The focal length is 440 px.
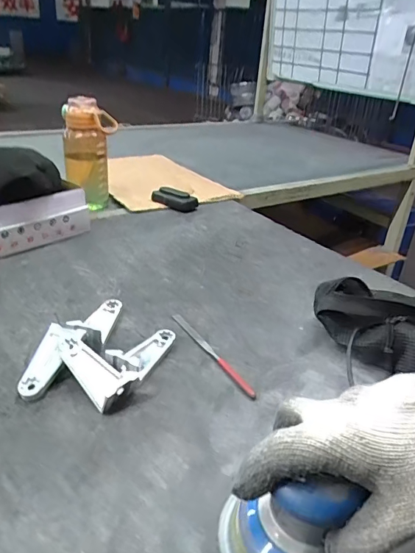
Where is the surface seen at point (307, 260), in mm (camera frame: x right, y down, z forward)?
(177, -28, 775)

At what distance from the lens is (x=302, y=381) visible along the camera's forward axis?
50.4cm

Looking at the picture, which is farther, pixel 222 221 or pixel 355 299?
pixel 222 221

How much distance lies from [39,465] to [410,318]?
432mm

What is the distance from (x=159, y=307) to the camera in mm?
615

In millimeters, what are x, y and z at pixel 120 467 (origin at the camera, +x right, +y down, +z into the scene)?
(-76, 166, 382)

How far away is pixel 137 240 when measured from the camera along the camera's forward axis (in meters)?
0.796

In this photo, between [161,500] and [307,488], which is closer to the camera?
[307,488]

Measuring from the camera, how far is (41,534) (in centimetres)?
32.8

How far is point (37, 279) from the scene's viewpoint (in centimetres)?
65.3

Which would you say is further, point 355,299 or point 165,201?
point 165,201

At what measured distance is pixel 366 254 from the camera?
1.560m

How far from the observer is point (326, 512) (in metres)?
0.275

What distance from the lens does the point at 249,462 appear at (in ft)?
0.952

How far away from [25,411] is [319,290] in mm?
379

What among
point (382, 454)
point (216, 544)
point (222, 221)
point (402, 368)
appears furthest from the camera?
point (222, 221)

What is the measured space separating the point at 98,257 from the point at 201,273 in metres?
0.174

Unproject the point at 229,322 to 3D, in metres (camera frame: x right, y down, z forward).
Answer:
(0.030, 0.062, 0.596)

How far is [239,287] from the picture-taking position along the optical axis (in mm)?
679

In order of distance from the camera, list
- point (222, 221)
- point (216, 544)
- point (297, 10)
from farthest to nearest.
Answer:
point (297, 10)
point (222, 221)
point (216, 544)

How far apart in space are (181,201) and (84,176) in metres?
0.217

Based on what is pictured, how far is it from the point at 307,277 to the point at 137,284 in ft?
0.904

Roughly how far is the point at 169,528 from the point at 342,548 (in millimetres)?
134
